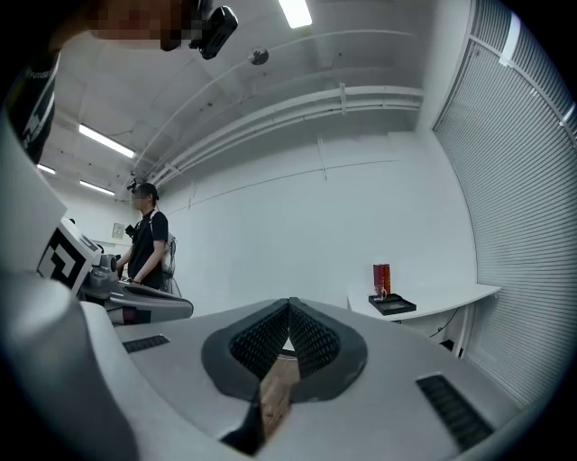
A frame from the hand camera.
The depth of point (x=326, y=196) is one hundred forty-one centimetres.
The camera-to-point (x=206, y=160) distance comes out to two hundred thirty-two centimetres.
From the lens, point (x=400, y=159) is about one hundred twenty-one centimetres away.
